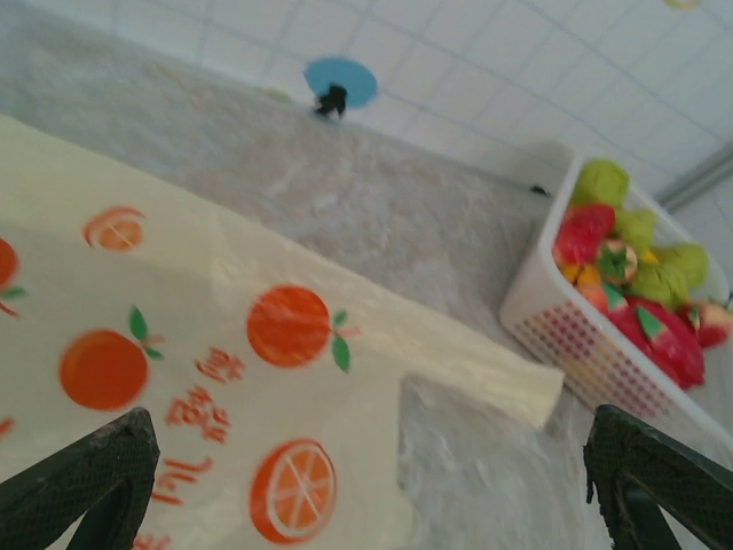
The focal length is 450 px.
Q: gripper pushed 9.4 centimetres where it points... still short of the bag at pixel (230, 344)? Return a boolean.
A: True
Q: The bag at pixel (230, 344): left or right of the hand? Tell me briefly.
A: Should be left.
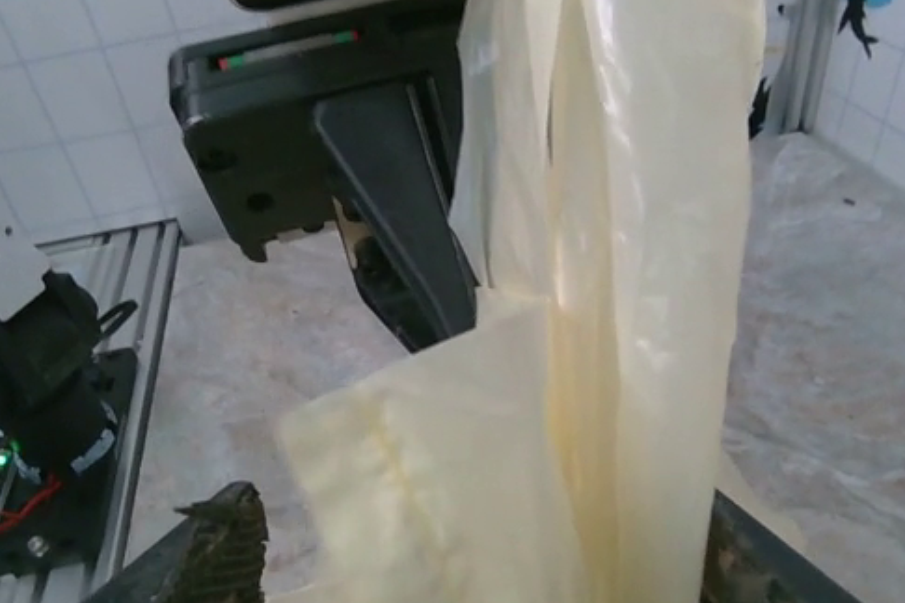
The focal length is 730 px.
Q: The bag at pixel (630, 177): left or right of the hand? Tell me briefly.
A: Should be right.
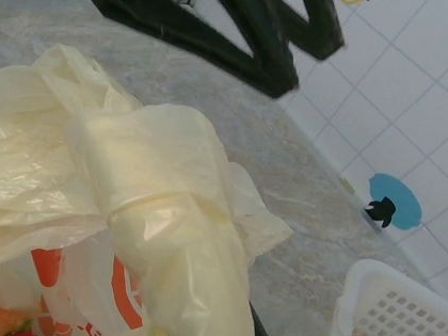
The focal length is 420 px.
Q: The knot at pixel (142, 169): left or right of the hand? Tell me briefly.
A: Should be left.
